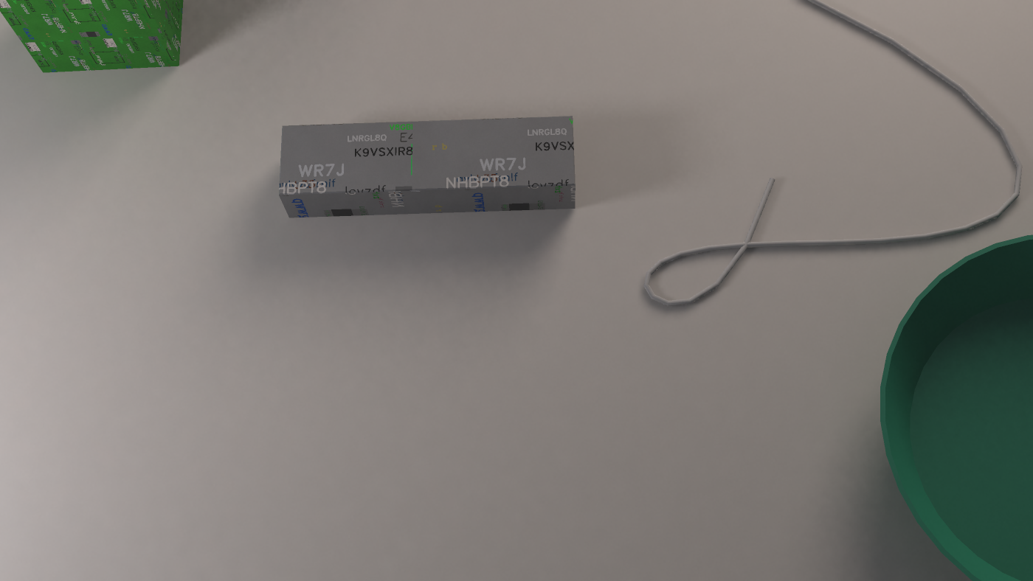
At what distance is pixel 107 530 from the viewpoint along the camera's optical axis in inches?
32.62

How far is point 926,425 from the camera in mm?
831

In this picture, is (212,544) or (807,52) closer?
(212,544)

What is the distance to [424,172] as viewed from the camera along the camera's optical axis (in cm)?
86.9

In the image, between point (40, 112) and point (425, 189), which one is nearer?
point (425, 189)

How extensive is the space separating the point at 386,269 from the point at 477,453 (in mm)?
138

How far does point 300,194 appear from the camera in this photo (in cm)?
86.7

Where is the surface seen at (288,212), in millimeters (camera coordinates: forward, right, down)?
(893, -150, -51)

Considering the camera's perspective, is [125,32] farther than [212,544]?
Yes

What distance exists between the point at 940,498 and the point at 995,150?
9.57 inches

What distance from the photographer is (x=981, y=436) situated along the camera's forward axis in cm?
82.7

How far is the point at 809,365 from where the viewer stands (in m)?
0.852

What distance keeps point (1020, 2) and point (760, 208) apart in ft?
0.809

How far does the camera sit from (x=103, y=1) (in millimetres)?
869

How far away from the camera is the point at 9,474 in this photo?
2.768 ft

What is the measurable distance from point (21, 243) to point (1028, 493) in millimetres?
661

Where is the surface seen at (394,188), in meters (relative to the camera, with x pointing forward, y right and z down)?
(0.866, -0.078, -0.065)

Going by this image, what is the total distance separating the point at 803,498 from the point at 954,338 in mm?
143

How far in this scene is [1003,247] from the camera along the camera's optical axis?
829 millimetres

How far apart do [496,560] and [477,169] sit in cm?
24.7

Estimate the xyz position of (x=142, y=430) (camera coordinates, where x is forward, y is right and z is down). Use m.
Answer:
(0.851, -0.235, 0.088)
